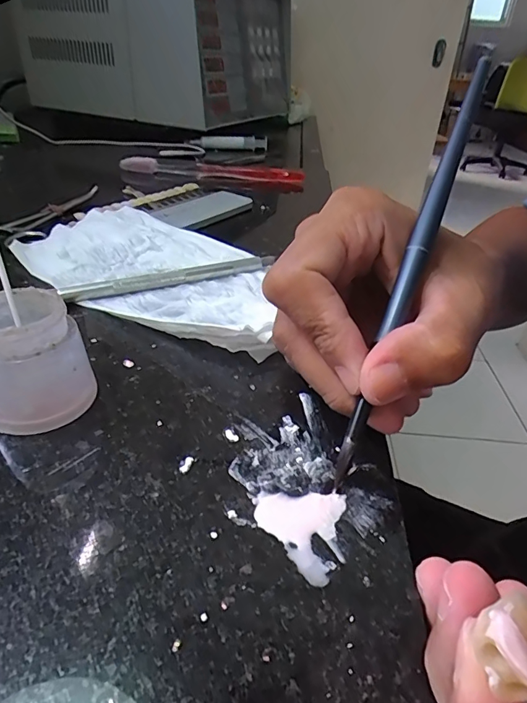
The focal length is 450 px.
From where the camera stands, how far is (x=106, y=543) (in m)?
0.124

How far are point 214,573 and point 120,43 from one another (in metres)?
0.729

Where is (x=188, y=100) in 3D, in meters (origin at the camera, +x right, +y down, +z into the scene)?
(-0.145, -0.484, 0.862)

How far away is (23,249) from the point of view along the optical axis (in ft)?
0.889

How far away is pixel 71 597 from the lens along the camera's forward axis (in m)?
0.112

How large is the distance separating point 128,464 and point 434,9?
4.140ft

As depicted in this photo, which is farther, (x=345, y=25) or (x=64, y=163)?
(x=345, y=25)

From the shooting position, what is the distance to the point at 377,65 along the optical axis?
1027 millimetres

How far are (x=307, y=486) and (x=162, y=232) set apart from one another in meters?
0.213

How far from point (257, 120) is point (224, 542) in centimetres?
82.9

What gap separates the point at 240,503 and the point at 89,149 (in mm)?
684

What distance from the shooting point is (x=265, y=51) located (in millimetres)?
772

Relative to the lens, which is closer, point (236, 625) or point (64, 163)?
point (236, 625)

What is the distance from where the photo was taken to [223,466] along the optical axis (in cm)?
14.9

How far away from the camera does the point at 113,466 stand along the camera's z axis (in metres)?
0.147

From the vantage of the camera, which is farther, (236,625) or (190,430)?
(190,430)

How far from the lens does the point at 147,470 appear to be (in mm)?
146

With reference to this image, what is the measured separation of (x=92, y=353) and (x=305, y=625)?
0.455 feet

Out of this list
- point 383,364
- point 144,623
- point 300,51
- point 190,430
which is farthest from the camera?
point 300,51

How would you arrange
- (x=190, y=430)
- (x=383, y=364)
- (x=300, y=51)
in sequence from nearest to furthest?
(x=383, y=364) < (x=190, y=430) < (x=300, y=51)

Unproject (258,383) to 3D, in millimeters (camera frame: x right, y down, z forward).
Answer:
(-2, 13, 186)

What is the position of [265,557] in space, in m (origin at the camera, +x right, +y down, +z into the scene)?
(0.000, 0.057, 0.124)

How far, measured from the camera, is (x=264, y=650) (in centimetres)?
10.4
